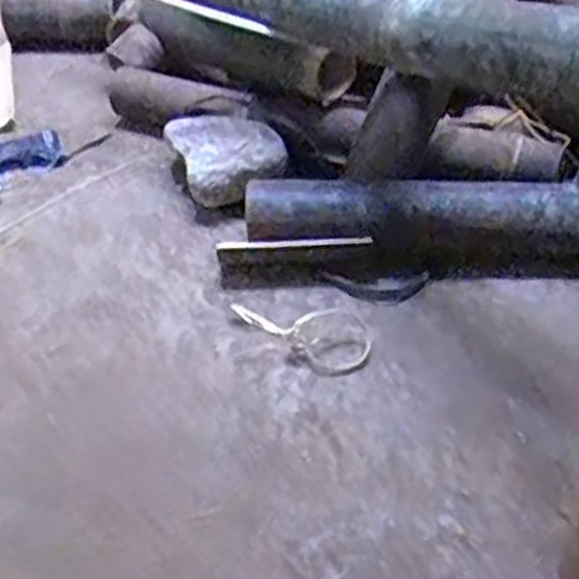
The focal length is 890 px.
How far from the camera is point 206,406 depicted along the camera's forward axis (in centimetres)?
80.9

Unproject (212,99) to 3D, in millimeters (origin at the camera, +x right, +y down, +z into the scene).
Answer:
(-89, -220, 1033)

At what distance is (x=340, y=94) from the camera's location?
3.261 ft

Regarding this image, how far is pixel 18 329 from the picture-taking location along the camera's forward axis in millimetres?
886

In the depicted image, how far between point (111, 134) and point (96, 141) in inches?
0.79

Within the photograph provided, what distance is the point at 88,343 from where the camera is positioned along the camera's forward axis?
2.851 ft

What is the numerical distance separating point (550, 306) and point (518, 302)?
32 millimetres

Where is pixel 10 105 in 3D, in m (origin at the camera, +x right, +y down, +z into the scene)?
(-0.344, -0.227, 1.111)

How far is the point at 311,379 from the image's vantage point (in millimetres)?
813

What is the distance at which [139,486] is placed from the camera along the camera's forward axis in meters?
0.748

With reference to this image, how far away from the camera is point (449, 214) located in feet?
2.886

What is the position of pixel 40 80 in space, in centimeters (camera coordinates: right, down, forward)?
(-31.8, -26.8, 115.0)

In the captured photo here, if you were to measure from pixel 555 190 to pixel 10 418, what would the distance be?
1.828 feet

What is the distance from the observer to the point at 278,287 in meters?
0.882

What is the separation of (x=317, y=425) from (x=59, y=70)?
2.144ft

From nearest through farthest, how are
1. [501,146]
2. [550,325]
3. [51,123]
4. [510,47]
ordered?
[510,47]
[550,325]
[501,146]
[51,123]

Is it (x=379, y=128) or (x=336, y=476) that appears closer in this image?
(x=336, y=476)

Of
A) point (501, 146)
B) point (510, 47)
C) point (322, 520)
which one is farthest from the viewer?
point (501, 146)

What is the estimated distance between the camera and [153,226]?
3.166 feet

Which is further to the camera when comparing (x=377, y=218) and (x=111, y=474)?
(x=377, y=218)

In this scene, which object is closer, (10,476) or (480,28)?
(480,28)

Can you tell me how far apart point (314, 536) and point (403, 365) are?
0.609ft

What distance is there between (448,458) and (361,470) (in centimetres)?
7.3
